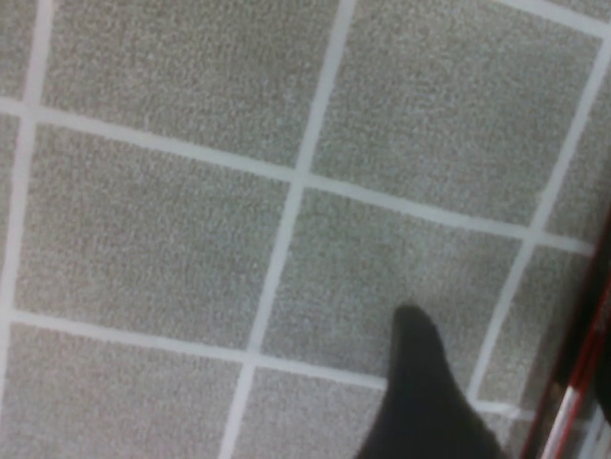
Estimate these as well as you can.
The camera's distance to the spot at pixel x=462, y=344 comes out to 12.3cm.
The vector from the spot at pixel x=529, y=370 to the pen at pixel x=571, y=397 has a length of 1.0cm.
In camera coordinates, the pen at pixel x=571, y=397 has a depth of 12.4cm.
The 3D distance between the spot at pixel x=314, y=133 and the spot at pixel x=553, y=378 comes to 7.5cm.
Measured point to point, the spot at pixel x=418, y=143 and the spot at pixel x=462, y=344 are 4.4cm apart.
